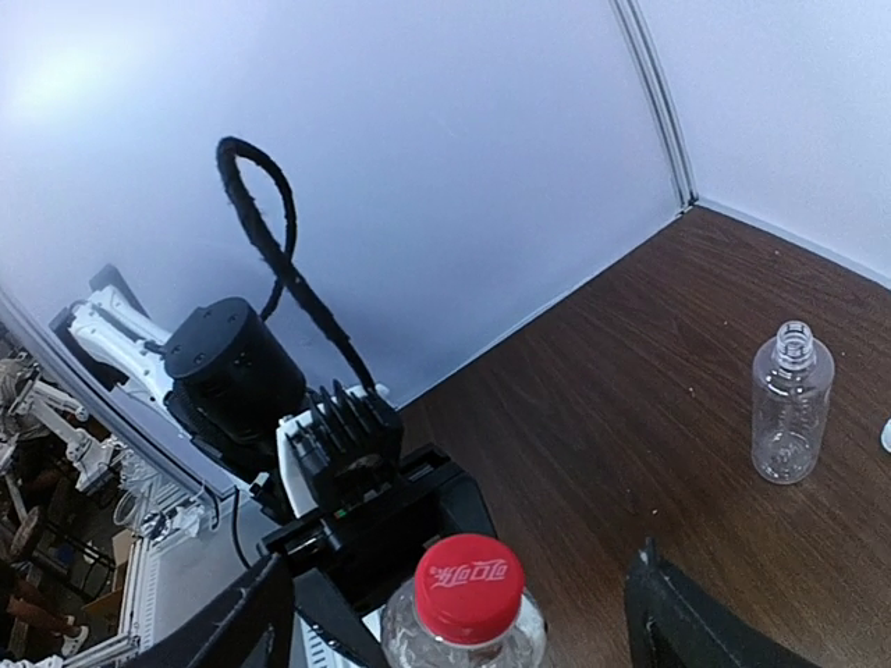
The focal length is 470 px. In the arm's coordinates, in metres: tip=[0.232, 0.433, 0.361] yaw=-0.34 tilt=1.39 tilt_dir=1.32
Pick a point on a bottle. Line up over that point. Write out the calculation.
Bottle: at (794, 368)
Spot straight below the gripper: (499, 613)
Gap right in the picture ≈ 0.178 m
Gap up in the picture ≈ 0.167 m
Picture right, in the arm's axes = (cos(yaw), sin(yaw)) = (cos(-0.34), sin(-0.34)) = (0.943, -0.333)
Picture up, in the arm's axes = (-sin(yaw), cos(yaw)) = (0.333, 0.943)
Move = gap right · picture right + gap up · picture up = 0.178 · (0.943, -0.333) + 0.167 · (0.333, 0.943) = (0.223, 0.098) m
New position = tip + move = (0.232, 0.433) + (0.223, 0.098) = (0.455, 0.531) m
Length of the move = √(0.223² + 0.098²) = 0.244 m
Lined up before the move (within 0.02 m)? 0.244 ≥ 0.02, so no
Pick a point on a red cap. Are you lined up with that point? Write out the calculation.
Red cap: at (468, 576)
Spot straight below the gripper: (499, 613)
Gap right in the picture ≈ -0.007 m
Gap up in the picture ≈ 0.010 m
Picture right, in the arm's axes = (cos(yaw), sin(yaw)) = (cos(-0.34), sin(-0.34)) = (0.943, -0.333)
Picture up, in the arm's axes = (-sin(yaw), cos(yaw)) = (0.333, 0.943)
Move = gap right · picture right + gap up · picture up = -0.007 · (0.943, -0.333) + 0.010 · (0.333, 0.943) = (-0.003, 0.012) m
New position = tip + move = (0.232, 0.433) + (-0.003, 0.012) = (0.229, 0.445) m
Length of the move = √((-0.003)² + 0.012²) = 0.012 m
Lined up (within 0.02 m)? 0.012 < 0.02, so yes
